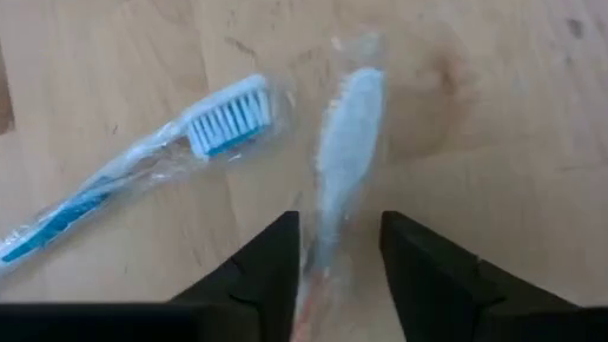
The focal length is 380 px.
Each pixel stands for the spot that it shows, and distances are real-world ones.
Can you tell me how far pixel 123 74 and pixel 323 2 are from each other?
0.079 meters

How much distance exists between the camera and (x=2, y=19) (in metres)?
0.158

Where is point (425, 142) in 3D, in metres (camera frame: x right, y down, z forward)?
(0.034, -0.008, 0.106)

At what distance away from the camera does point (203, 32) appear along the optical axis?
12.6cm

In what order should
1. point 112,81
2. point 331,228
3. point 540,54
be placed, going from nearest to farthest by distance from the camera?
point 540,54 → point 331,228 → point 112,81

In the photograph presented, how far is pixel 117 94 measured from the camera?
0.140m

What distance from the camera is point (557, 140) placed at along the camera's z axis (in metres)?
0.095

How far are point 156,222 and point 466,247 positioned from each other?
10.4cm

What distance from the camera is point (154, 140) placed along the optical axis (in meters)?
0.131

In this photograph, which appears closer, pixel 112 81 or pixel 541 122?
pixel 541 122

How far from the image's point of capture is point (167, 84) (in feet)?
0.435

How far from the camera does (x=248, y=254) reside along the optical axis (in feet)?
0.252

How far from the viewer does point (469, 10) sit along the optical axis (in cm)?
9.9

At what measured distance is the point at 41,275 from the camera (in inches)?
6.32

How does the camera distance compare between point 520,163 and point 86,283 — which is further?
point 86,283

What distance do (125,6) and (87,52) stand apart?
24mm

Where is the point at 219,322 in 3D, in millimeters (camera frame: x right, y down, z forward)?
(-9, 15, 39)

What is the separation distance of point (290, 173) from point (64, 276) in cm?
10.9

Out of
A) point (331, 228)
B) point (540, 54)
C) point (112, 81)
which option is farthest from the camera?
point (112, 81)

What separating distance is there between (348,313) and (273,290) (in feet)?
0.194

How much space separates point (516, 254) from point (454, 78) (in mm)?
49

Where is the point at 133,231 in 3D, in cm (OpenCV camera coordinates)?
(-6.3, 2.3, 14.2)

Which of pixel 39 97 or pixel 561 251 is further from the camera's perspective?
pixel 39 97
